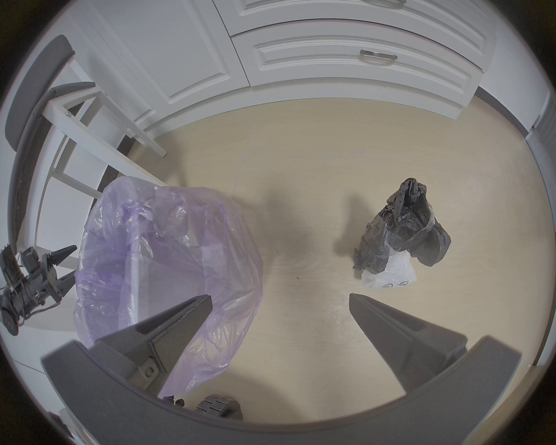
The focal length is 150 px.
The spot at pixel column 318, row 347 vs the spot at pixel column 373, row 240: how much deeper into the scene is the first? -> around 4.8 cm
Along the viewing direction, how far away is the spot at pixel column 282, row 260? -> around 29.6 cm
What is the direct line distance between the spot at pixel column 373, row 240 and the spot at pixel column 370, row 232? -> around 1.5 cm
Nearer to camera: the spot at pixel column 370, row 232, or the spot at pixel column 383, row 296? -> the spot at pixel column 370, row 232
What's the range from the camera to the spot at pixel column 238, row 85? -> around 39.0 cm
If you measured straight from the spot at pixel column 383, row 296 to the spot at pixel column 207, row 128 with a ruler, what would you get? -> around 75.1 cm
How far into the scene is the spot at pixel column 207, row 128, counting from the camera? -> around 50.1 cm
distance the spot at pixel column 282, row 260 and the spot at pixel column 238, row 85 -> around 56.4 cm
